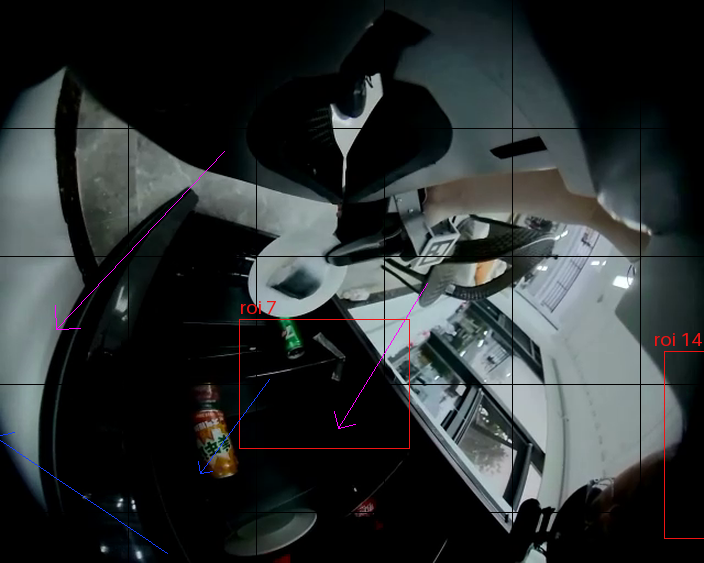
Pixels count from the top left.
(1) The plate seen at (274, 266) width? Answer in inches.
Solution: 4.5 inches.
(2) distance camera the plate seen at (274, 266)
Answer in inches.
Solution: 7.9 inches.
